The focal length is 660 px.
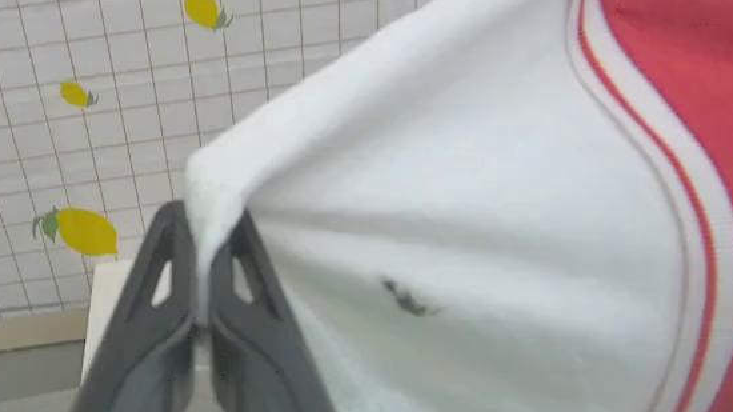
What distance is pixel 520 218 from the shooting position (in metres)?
0.147

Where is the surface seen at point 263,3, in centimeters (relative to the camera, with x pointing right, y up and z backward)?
(-12.5, 25.5, -80.0)

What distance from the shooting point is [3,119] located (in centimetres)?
75.7

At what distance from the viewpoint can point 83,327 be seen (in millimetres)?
965

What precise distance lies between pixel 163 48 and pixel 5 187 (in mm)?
297

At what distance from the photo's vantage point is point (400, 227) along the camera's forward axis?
0.134 m

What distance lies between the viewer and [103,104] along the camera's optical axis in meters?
0.794

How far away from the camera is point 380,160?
0.439 ft

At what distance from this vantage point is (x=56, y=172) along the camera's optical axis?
82.0cm

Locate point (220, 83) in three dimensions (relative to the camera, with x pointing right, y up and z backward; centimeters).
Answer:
(-18.7, 16.3, -83.3)

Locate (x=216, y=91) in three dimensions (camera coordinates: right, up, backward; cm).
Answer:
(-19.3, 15.3, -83.7)

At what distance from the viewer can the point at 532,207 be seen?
148mm

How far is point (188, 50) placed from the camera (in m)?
0.797
